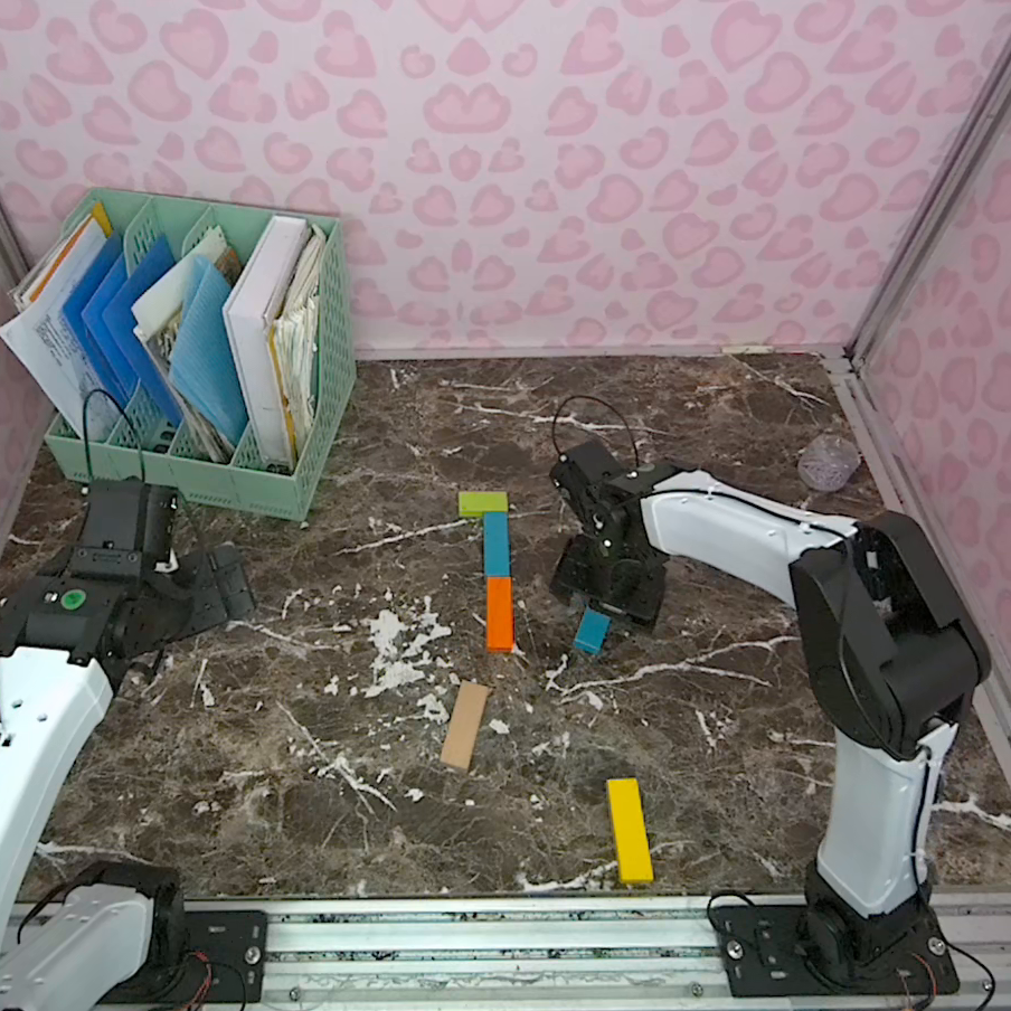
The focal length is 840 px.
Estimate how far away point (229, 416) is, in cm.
101.8
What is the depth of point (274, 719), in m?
0.895
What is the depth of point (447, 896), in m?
0.791
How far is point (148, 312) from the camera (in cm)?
93.6
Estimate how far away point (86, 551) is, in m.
0.597
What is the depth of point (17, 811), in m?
0.447
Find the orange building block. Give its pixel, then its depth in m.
(499, 589), 0.978 m
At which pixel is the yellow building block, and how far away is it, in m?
(627, 810), 0.823 m
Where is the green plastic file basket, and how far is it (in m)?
(187, 346), 0.918 m
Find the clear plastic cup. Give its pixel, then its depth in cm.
(825, 464), 104.7 cm
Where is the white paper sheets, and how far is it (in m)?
(35, 329), 0.938 m
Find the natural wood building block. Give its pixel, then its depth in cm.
(468, 716), 88.6 cm
